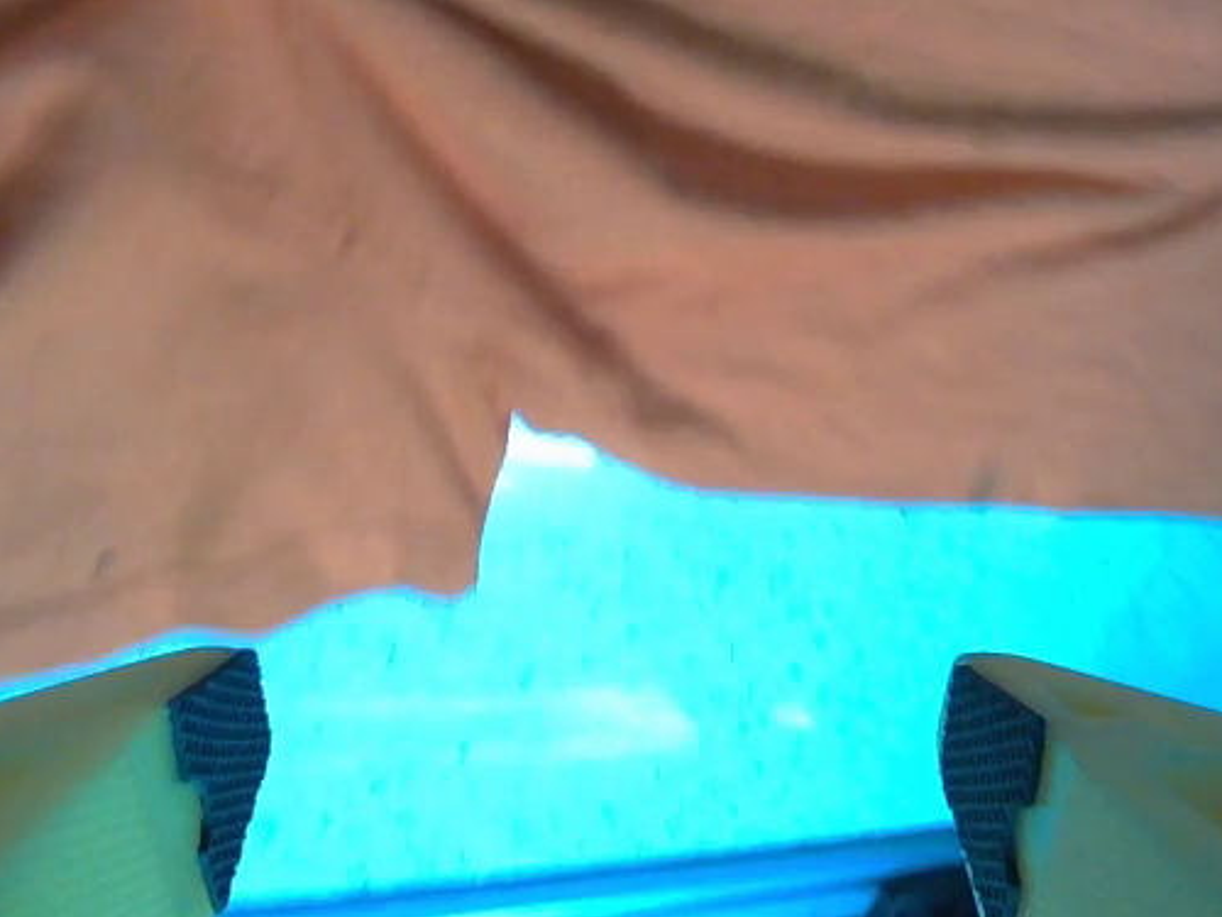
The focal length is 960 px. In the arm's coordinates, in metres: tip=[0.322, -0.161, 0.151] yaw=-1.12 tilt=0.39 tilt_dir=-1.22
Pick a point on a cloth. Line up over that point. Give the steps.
Cloth: pixel (773, 128)
Spot straight below the gripper: (353, 210)
Offset right in the image ≈ 0.105 m
Offset up in the image ≈ 0.006 m
Image right, in the arm's axes = (cos(yaw), sin(yaw)) = (cos(-1.12), sin(-1.12)) = (0.436, -0.900)
Image up, in the arm's axes = (-sin(yaw), cos(yaw)) = (0.900, 0.436)
Move = offset right * image right + offset up * image up = 0.105 * (0.436, -0.900) + 0.006 * (0.900, 0.436) = (0.051, -0.092) m
New position = tip + move = (0.322, -0.161) + (0.051, -0.092) = (0.373, -0.253) m
Distance to move = sqrt(0.051^2 + (-0.092)^2) = 0.105 m
Lined up to begin with (within 0.02 m)? 0.105 >= 0.02, so no
